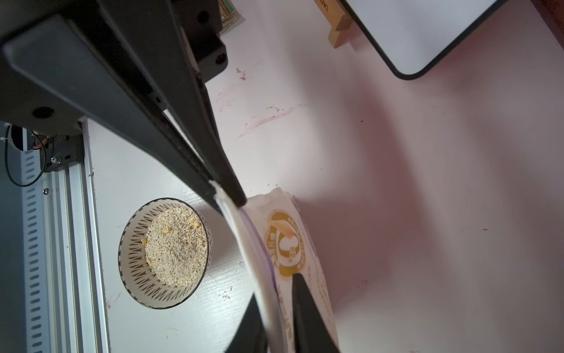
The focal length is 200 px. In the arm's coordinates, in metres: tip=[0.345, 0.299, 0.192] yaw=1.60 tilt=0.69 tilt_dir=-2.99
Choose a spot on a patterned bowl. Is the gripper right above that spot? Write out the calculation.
Patterned bowl: pixel (155, 294)
Spot straight below the gripper: (279, 285)
Offset right in the picture ≈ -0.161 m
Offset up in the picture ≈ -0.052 m
Picture right, in the arm's axes = (cos(yaw), sin(yaw)) = (cos(1.60), sin(1.60)) = (-0.029, 1.000)
Picture up, in the arm's axes = (-sin(yaw), cos(yaw)) = (-1.000, -0.029)
Move = offset right × picture right + offset up × picture up = -0.161 × (-0.029, 1.000) + (-0.052) × (-1.000, -0.029) = (0.057, -0.159) m
New position = tip + move = (0.345, 0.299) + (0.057, -0.159) = (0.402, 0.140) m
Length of the move = √(0.057² + (-0.159)²) = 0.169 m
Lined up (within 0.02 m)? 0.169 ≥ 0.02, so no
